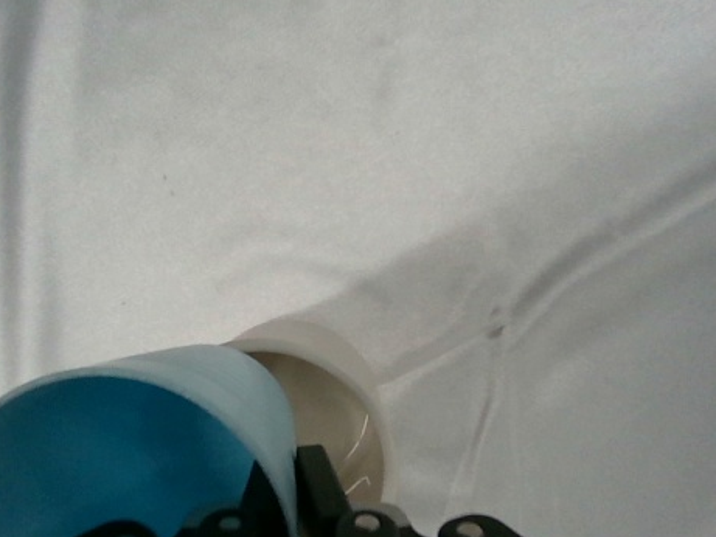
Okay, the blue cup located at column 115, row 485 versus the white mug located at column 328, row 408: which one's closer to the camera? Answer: the blue cup
